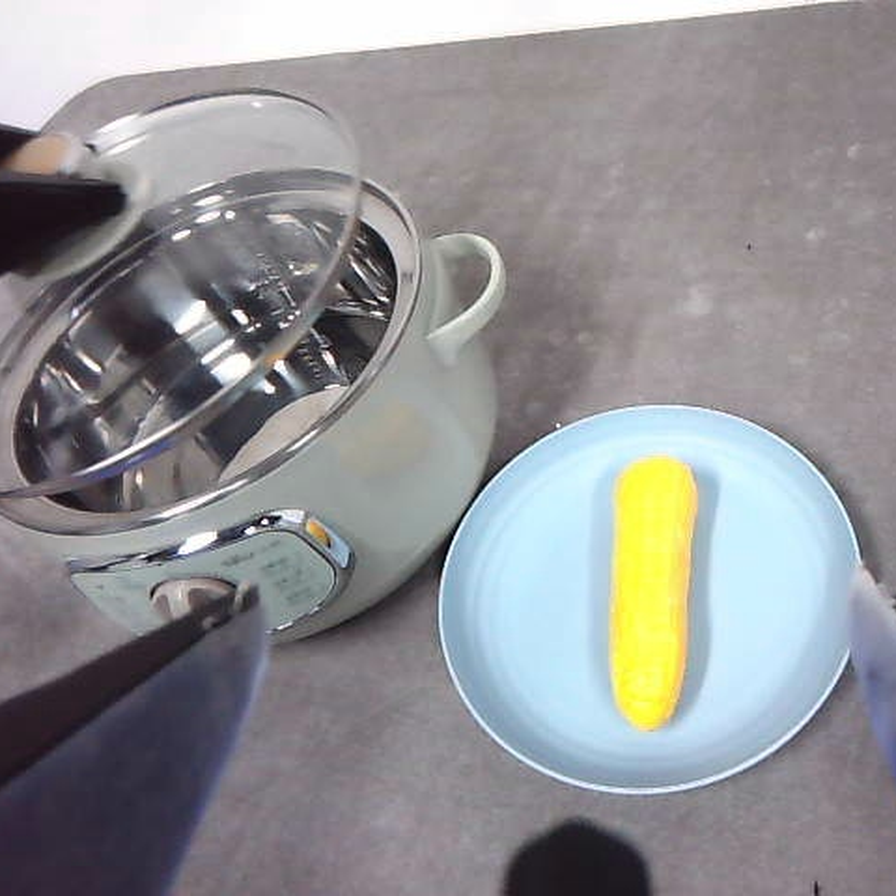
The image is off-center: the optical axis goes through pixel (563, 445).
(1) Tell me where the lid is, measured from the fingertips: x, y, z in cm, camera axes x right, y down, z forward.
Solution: [-22.9, -11.9, 34.5]
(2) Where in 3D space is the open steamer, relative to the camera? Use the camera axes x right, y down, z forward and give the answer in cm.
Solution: [-7.5, 0.3, 39.1]
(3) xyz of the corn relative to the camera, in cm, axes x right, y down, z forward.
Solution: [4.1, 6.5, 37.8]
